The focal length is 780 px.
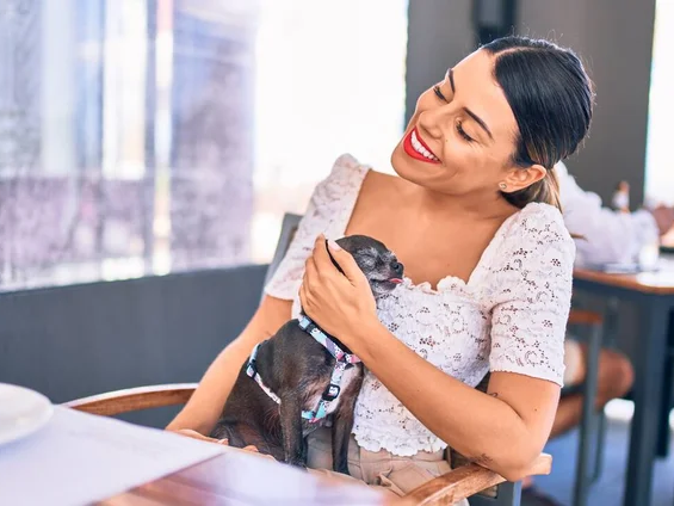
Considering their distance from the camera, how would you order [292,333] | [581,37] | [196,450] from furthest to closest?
[581,37] → [292,333] → [196,450]

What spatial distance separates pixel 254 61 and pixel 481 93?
2.10 metres

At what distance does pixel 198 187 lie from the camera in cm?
309

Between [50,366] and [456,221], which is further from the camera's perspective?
[50,366]

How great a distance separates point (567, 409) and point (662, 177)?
7.15ft

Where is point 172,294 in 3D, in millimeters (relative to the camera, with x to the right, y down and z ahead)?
(-618, 154, 2922)

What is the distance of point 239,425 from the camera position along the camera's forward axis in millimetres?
1381

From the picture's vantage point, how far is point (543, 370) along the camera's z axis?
1.25 m

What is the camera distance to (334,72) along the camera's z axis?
371cm

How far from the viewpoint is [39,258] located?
2.50 m

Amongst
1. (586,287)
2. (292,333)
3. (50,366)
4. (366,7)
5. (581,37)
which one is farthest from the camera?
(581,37)

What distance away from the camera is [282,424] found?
4.19ft

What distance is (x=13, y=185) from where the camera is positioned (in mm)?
2405

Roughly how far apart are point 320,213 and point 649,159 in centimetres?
361

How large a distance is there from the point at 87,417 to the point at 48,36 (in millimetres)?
1981

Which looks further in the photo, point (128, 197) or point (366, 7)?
point (366, 7)

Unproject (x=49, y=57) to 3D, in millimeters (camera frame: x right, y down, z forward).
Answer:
(-918, -623, 2492)

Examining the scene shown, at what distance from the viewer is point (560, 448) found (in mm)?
3878

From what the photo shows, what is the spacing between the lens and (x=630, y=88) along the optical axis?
183 inches

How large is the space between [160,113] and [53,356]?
982mm

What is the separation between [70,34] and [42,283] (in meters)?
0.82

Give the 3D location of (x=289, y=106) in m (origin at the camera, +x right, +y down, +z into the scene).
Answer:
(-0.21, -0.65, 3.46)

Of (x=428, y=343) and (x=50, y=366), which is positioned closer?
(x=428, y=343)
